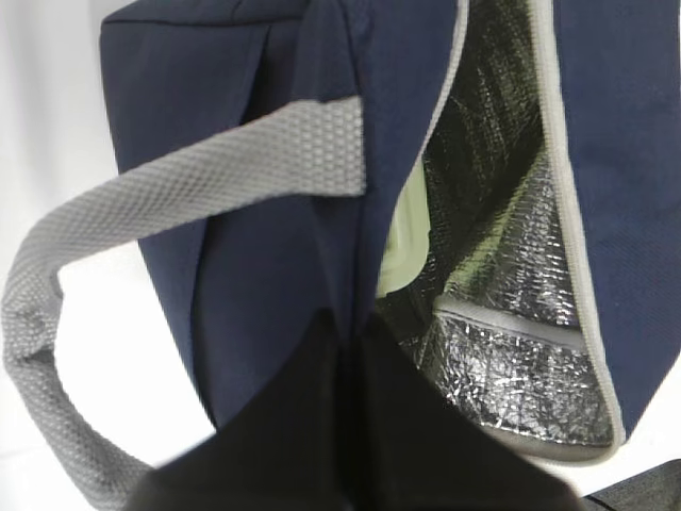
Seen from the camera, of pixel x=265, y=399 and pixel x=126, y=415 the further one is pixel x=126, y=415.
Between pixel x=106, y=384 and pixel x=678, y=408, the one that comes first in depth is pixel x=106, y=384.
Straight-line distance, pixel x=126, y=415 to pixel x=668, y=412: 0.326 m.
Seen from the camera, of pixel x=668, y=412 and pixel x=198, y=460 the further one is pixel x=668, y=412.
